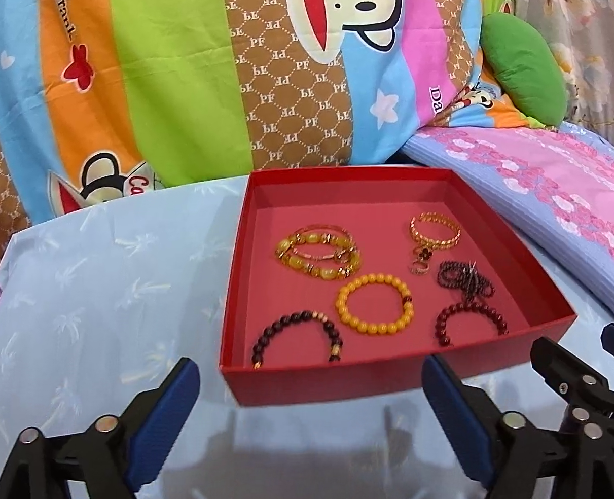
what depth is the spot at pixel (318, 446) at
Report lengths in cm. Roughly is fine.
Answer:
Roughly 16 cm
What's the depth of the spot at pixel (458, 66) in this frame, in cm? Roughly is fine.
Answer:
Roughly 48 cm
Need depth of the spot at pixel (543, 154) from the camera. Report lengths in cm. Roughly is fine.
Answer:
Roughly 45 cm
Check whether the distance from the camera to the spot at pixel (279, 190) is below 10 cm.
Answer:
No
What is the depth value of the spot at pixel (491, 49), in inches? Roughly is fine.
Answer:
Roughly 22 in
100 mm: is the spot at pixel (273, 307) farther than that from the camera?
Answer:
Yes
